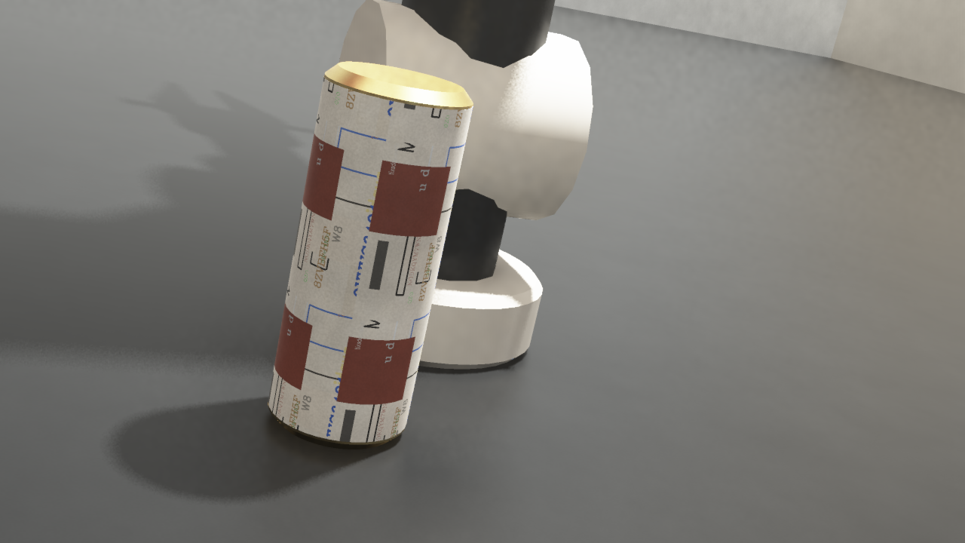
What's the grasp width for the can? around 5.1 cm
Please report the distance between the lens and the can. around 39.1 cm
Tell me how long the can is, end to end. around 13.7 cm
